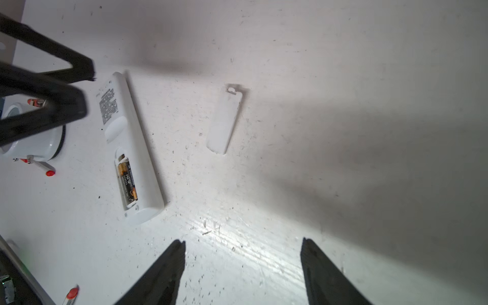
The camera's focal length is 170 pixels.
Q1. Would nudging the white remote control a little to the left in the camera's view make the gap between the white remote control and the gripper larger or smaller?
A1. larger

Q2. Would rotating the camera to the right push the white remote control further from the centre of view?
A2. yes

